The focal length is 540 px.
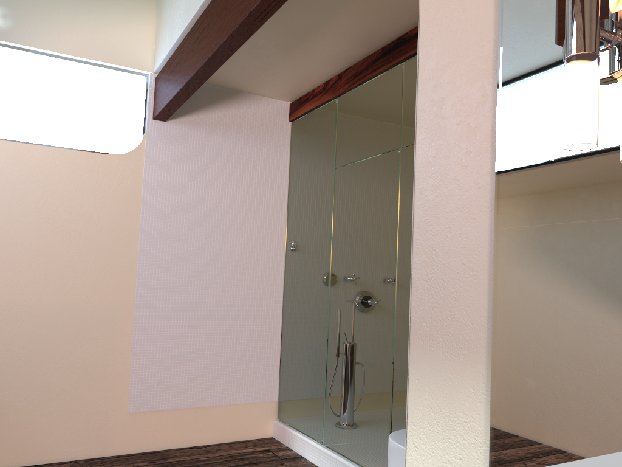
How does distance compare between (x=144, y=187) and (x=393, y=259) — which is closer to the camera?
(x=393, y=259)

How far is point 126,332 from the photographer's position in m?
3.49

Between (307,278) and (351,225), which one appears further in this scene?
(307,278)

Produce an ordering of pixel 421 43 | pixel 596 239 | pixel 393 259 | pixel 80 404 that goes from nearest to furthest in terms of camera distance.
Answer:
pixel 596 239, pixel 421 43, pixel 393 259, pixel 80 404

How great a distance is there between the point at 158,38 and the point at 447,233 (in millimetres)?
3188

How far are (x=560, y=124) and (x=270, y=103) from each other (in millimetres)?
3453

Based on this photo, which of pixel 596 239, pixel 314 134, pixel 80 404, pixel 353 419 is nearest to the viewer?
pixel 596 239

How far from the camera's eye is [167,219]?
143 inches

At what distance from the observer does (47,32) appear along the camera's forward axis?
132 inches

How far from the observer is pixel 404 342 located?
275 cm

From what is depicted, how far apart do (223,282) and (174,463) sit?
3.98 ft

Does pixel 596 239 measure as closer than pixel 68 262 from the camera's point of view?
Yes

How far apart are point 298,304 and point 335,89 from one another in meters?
1.48

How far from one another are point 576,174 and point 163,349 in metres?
3.22

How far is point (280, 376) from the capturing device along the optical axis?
3.99 meters

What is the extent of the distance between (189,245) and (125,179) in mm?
601

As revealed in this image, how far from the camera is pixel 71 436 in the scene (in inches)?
132

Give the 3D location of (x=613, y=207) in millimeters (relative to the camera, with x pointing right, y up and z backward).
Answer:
(411, 65, -732)

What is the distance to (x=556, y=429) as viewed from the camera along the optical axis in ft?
2.60

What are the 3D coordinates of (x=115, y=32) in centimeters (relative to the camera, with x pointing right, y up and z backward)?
(-129, 147, -356)

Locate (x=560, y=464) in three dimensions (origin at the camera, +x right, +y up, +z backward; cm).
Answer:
(36, -31, -78)

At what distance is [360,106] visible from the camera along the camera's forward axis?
3.29 metres

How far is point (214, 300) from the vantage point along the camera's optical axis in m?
3.77
